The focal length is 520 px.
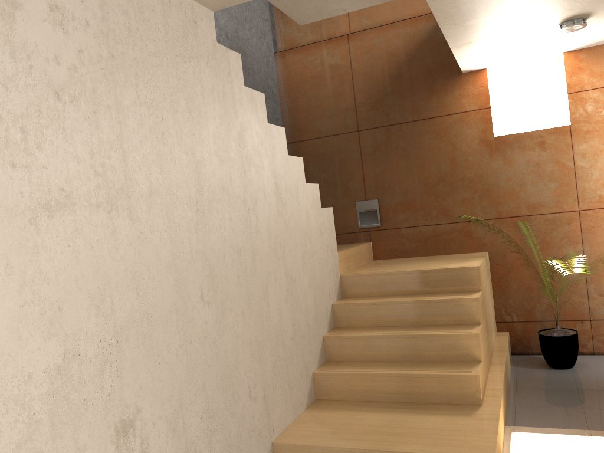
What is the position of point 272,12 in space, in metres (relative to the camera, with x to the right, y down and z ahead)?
(-0.30, -2.21, 5.41)

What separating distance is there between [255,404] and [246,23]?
3.51 m

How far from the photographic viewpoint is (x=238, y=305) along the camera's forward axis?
268 cm

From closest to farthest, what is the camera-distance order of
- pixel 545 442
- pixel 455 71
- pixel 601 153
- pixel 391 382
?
pixel 545 442, pixel 391 382, pixel 601 153, pixel 455 71

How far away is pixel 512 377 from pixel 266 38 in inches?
150

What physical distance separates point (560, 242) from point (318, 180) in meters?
2.26

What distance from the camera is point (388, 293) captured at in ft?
13.1

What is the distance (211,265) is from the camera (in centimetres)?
249

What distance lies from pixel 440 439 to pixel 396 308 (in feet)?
3.84

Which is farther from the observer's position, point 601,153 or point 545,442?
point 601,153

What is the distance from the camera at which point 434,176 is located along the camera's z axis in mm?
4785

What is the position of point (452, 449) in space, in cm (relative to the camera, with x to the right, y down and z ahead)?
(73, 108, 254)

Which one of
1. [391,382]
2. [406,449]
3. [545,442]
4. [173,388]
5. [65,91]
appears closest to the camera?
[65,91]

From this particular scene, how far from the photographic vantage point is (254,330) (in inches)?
110

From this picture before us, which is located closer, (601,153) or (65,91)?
(65,91)

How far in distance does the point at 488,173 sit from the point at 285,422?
112 inches

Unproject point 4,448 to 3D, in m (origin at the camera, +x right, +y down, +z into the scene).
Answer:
(-0.83, 0.62, 1.45)

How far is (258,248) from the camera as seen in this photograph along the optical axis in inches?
116

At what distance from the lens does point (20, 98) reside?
1.61 m

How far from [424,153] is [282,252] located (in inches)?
86.4

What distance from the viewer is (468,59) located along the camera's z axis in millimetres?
4205

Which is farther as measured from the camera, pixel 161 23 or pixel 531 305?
pixel 531 305

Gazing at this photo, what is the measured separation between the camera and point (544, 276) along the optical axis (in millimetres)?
4210
